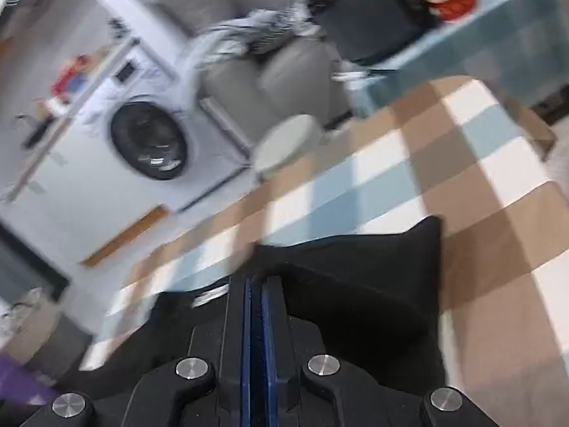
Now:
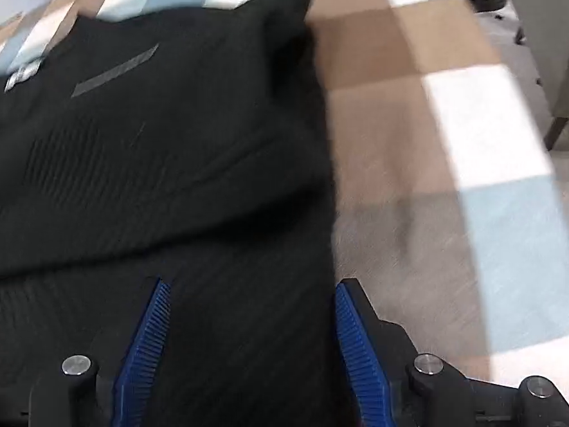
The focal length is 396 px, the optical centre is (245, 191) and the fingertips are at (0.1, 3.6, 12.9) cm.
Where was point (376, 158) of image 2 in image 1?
[507, 344]
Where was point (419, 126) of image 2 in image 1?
[532, 312]
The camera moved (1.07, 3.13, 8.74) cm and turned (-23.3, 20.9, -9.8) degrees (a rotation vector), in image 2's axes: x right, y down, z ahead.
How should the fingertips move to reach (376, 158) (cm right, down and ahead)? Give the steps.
Same point in image 1: (507, 344)
Lens distortion: too large to triangulate
Depth: about 14.5 cm
Right of the camera: about 5.0 cm
Down from the camera: about -1.2 cm
From the fingertips = (right, down, depth) - fingertips = (5.0, -1.2, 14.5) - (0.1, 3.6, 12.9) = (4.9, -4.8, 1.6) cm
Is that point where the fingertips would close? no
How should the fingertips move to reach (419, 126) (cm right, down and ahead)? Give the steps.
Same point in image 1: (532, 312)
Lens distortion: too large to triangulate
Depth: about 14.5 cm
Right of the camera: about 6.9 cm
Down from the camera: about -2.6 cm
From the fingertips = (right, down, depth) - fingertips = (6.9, -2.6, 14.5) - (0.1, 3.6, 12.9) = (6.8, -6.2, 1.6) cm
Is that point where the fingertips would close? no
